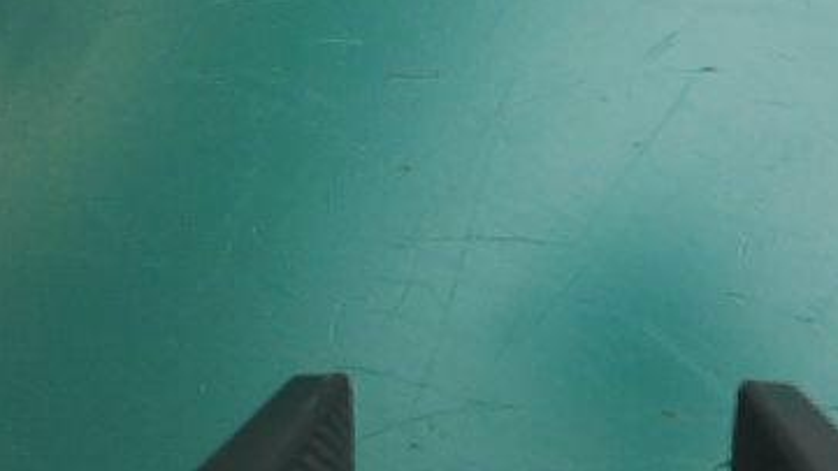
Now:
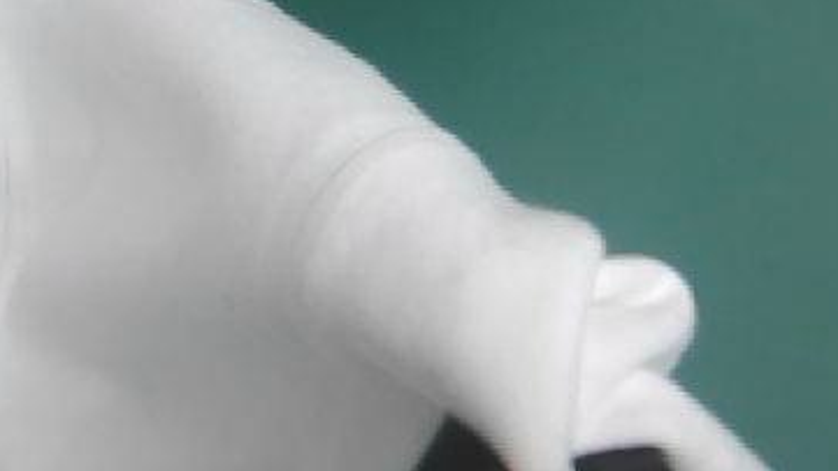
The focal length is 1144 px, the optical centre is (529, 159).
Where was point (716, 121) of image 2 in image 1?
out of view
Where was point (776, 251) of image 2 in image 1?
out of view
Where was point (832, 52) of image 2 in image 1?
out of view
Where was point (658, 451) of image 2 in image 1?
on the gripper
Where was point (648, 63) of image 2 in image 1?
out of view
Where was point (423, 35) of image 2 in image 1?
out of view
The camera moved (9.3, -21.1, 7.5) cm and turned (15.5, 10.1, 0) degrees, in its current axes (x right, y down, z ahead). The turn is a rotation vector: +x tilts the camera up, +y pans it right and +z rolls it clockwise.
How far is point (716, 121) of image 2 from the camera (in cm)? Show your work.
Same point in image 1: out of view, so can't triangulate
Depth ≈ 33.4 cm
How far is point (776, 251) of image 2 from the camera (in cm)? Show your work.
Same point in image 1: out of view, so can't triangulate
Depth ≈ 32.0 cm
